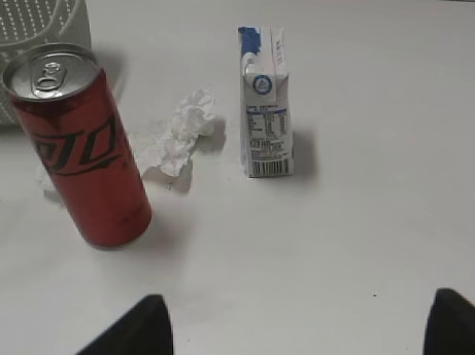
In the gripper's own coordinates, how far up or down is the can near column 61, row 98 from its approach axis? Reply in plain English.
Nudge it 0.023m up.

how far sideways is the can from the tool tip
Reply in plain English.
0.127m left.

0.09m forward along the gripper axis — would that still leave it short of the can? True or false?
true

